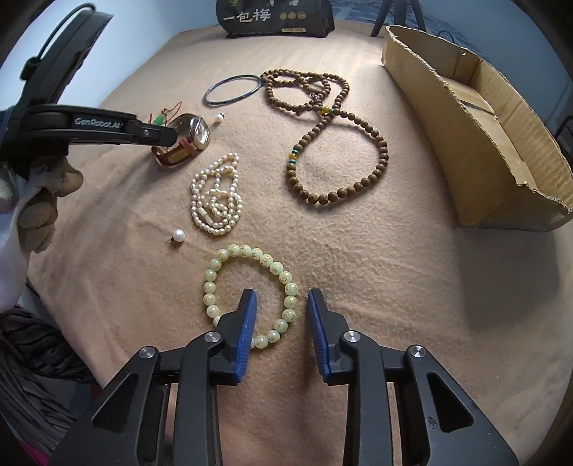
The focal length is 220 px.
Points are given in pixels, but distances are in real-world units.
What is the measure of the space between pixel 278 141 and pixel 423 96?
131 mm

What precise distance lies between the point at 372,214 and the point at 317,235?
38 millimetres

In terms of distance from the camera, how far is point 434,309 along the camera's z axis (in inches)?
4.11

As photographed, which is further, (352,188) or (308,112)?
(308,112)

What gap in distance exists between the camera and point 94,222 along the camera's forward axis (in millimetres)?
173

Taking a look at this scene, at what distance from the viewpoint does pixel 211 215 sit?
0.15m

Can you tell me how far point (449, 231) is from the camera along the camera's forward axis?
119 millimetres

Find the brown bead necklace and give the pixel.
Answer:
(336, 143)

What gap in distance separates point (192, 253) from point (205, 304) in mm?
36

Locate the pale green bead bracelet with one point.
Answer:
(290,289)

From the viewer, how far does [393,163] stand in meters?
0.14

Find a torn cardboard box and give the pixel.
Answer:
(483, 118)

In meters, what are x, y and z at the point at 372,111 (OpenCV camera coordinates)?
(0.083, -0.117, 0.166)

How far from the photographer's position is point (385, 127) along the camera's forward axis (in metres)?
0.16

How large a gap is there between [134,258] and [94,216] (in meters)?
0.10

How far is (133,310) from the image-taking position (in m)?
0.13

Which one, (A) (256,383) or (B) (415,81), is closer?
(A) (256,383)

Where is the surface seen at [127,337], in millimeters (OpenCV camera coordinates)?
(-117, 76, 125)

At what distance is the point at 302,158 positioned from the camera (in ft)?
0.50
